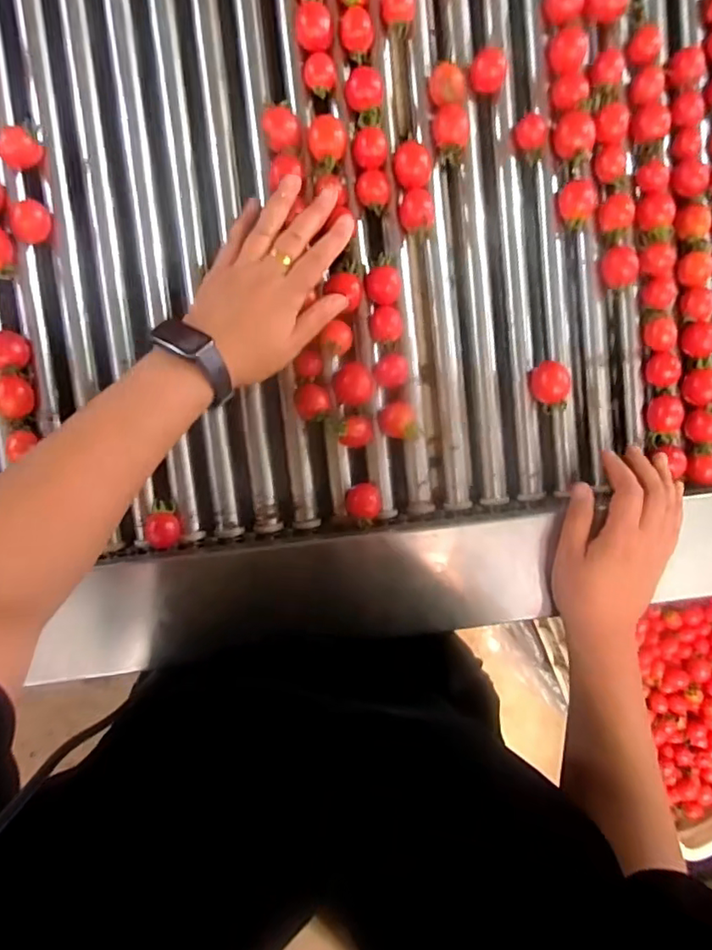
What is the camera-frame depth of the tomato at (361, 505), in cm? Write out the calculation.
Opposite edges: (364, 482), (364, 523)
Real size parallel to the image plane ≈ 3.3 cm
Size in the image = 523 - 482 = 41 px
Focal length ≈ 590 px
Depth = focal length * real size / size in the image = 590 * 3.3 / 41 = 47.5 cm
